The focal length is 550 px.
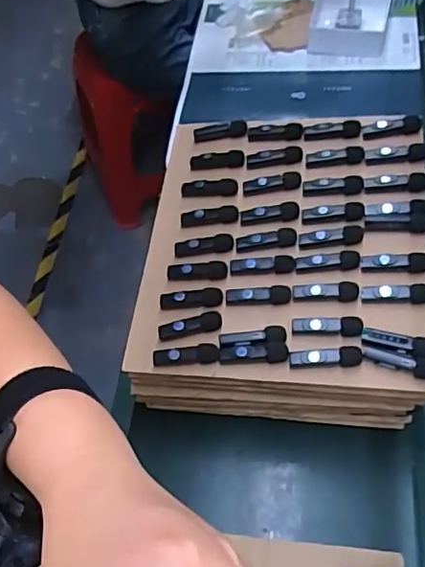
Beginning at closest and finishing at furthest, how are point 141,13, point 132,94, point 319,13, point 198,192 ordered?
1. point 198,192
2. point 319,13
3. point 141,13
4. point 132,94

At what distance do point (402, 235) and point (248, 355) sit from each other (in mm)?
210

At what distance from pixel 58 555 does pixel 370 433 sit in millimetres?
494

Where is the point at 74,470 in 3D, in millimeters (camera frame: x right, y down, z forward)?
(-60, 82, 232)

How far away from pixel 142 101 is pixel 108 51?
13.8cm

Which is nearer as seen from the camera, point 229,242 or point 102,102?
point 229,242

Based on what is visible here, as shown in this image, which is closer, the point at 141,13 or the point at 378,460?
the point at 378,460

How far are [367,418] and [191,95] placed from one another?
26.03 inches

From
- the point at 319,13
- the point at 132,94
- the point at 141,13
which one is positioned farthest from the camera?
the point at 132,94

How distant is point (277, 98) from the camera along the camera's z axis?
38.17 inches

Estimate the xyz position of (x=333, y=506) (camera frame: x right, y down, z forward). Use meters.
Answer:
(0.134, 0.248, 0.599)

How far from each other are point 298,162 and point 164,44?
76.5 centimetres

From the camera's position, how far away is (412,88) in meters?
0.958

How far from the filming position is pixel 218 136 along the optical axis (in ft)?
2.290

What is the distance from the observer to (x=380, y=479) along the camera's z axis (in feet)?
2.003

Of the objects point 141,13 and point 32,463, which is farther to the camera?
point 141,13

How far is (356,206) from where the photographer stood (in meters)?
0.596

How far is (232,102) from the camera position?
993mm

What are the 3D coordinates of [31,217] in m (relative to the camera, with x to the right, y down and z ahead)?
(-0.605, -0.212, 1.829)

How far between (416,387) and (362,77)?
0.638m

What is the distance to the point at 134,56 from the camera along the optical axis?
1.309m

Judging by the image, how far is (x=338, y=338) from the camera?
1.731 feet

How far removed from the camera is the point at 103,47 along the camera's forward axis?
1333mm
